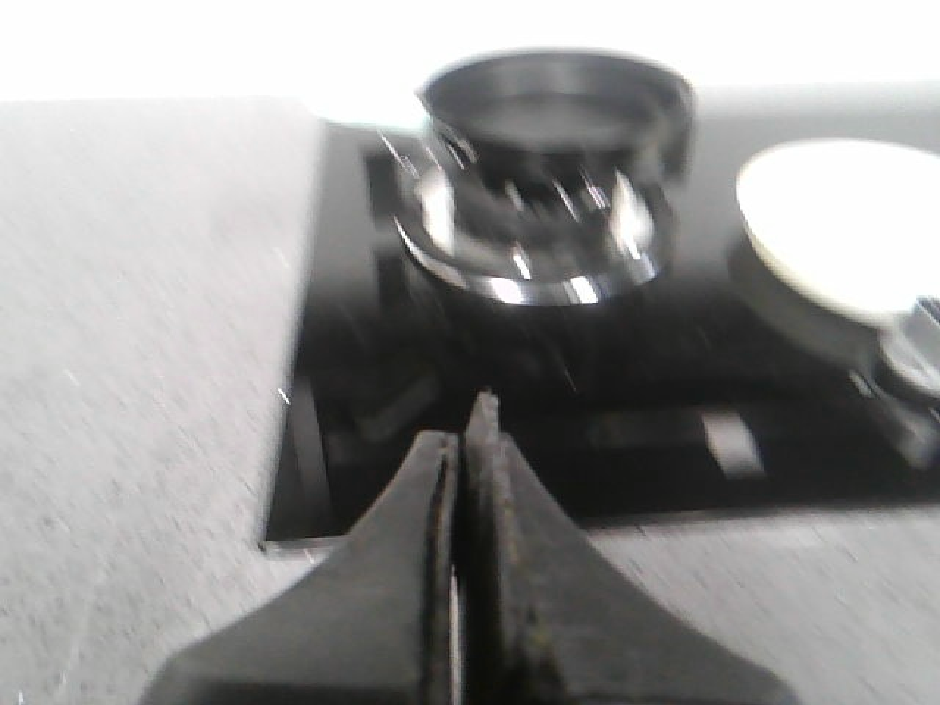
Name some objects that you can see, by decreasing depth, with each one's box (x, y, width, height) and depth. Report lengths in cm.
1. black pot: [420, 51, 273, 140]; 45.9 cm
2. black gas stove: [264, 95, 676, 450]; 35.7 cm

